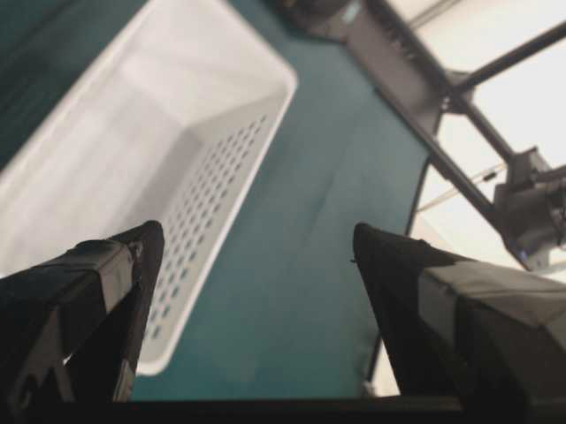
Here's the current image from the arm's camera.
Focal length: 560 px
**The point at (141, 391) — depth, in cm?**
46.8 centimetres

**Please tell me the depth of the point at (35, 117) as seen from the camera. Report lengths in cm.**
49.4 centimetres

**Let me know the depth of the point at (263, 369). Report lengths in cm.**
55.3 centimetres

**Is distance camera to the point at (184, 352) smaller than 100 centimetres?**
yes

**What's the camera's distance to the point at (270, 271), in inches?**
23.8 inches

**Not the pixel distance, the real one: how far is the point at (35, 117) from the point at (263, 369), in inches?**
12.5 inches

